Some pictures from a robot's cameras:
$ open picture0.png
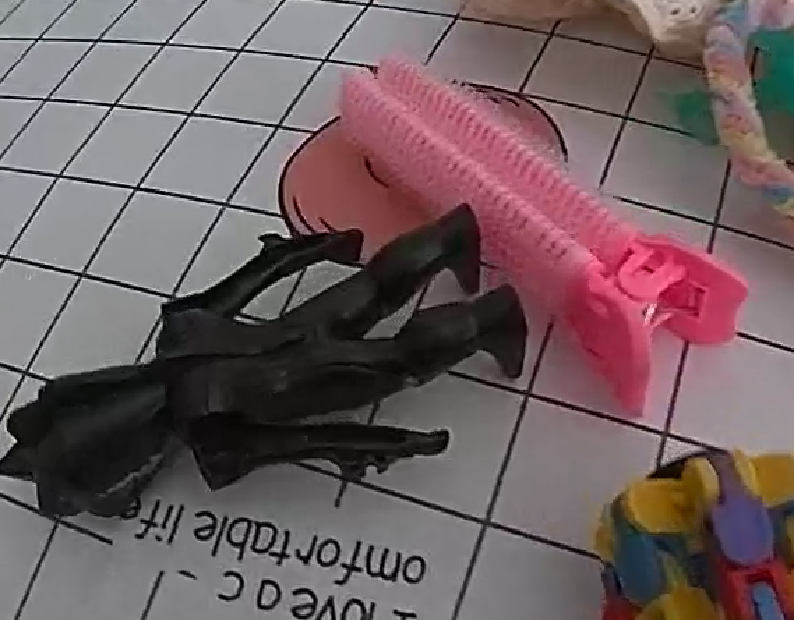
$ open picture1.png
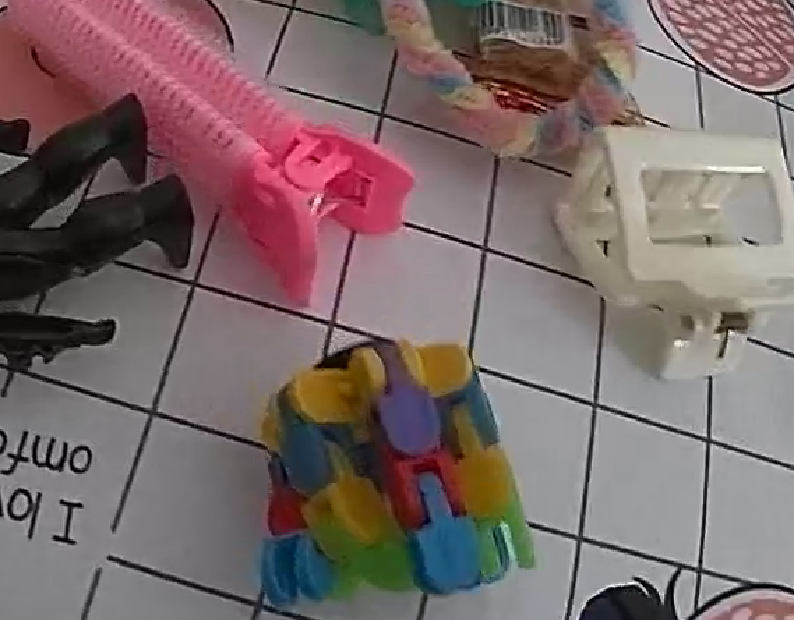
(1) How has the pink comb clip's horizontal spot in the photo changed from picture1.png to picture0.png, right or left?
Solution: right
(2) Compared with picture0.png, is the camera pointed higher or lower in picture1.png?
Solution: lower
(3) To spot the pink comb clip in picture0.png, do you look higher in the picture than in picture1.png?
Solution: no
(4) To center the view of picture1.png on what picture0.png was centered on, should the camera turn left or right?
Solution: left
